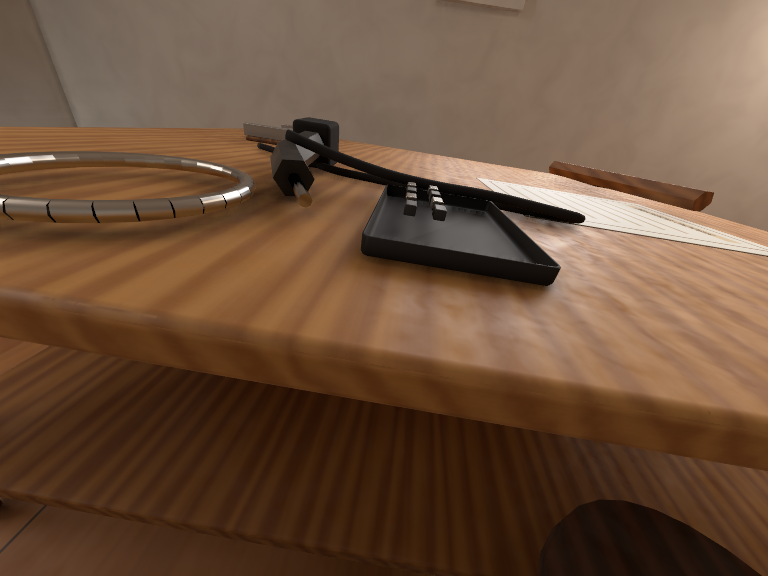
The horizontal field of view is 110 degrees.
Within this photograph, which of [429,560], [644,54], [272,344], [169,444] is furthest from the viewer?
[644,54]

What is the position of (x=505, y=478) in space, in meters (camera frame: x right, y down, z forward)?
(0.287, 0.449, 0.640)

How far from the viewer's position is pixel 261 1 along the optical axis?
2523mm

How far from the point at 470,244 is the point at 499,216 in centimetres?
16.0

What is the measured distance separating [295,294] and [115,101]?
15.103ft

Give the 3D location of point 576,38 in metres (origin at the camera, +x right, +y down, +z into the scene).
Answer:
(1.735, -2.248, 2.446)

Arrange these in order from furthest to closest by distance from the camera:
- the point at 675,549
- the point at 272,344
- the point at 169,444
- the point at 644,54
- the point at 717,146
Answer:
1. the point at 717,146
2. the point at 644,54
3. the point at 169,444
4. the point at 675,549
5. the point at 272,344

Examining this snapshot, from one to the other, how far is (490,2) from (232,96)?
2.64 m

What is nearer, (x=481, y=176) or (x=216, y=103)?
(x=481, y=176)

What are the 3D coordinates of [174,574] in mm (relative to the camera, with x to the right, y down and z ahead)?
(-489, 669, 634)

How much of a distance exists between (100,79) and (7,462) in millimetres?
4278

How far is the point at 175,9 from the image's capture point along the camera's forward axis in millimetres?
2610

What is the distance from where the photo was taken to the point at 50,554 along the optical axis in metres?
0.63

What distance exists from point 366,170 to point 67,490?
834 millimetres

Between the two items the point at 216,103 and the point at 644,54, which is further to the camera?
the point at 216,103

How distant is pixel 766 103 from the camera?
2544mm

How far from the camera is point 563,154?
2.90m

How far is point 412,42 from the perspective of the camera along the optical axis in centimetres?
256.6

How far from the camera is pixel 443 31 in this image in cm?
250.7

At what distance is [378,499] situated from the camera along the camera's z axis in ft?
1.87

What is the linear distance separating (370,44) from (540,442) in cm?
337.2

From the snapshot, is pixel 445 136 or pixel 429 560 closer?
pixel 429 560

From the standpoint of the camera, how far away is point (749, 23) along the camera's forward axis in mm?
2300
